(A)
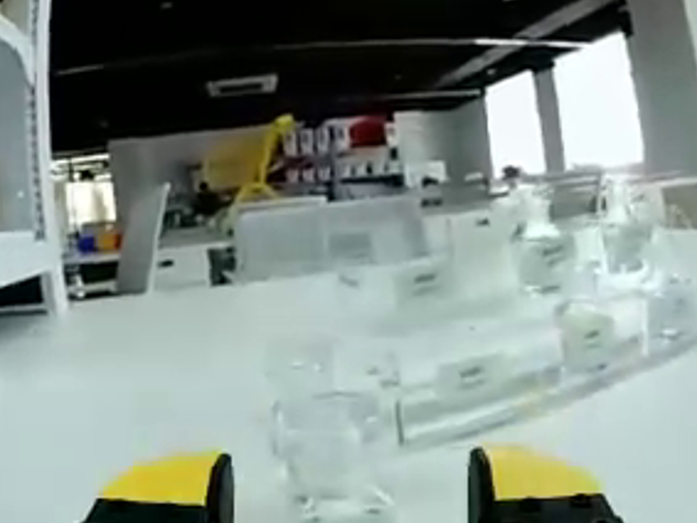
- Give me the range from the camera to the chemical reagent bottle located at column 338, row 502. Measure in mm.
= 184
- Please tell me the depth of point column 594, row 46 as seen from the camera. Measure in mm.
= 4877
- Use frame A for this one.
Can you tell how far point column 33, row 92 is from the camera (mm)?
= 829
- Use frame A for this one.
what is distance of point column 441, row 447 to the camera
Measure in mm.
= 325
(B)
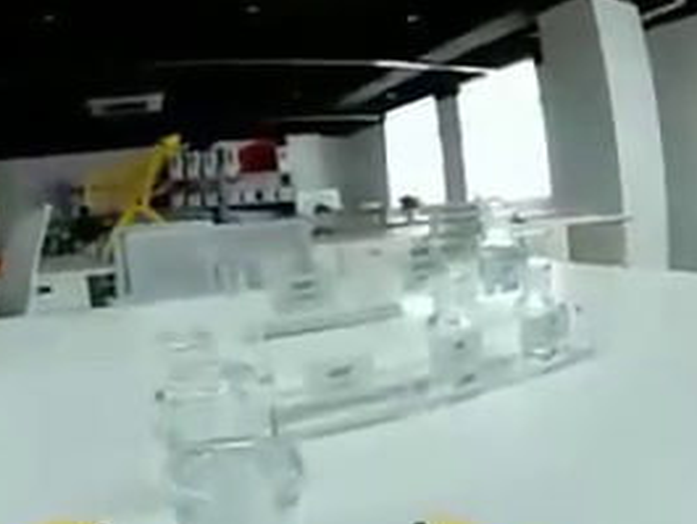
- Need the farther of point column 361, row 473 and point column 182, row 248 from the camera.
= point column 182, row 248
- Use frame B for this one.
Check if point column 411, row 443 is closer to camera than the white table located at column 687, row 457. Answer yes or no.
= no
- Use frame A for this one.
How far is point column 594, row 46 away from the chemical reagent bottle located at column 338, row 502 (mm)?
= 5919
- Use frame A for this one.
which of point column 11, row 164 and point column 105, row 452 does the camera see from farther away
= point column 11, row 164
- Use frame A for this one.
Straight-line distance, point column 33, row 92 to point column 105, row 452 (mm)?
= 792
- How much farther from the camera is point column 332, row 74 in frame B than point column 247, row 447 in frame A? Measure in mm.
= 5294
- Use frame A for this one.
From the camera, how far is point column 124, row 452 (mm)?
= 345
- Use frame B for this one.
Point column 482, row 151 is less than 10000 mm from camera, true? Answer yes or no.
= yes
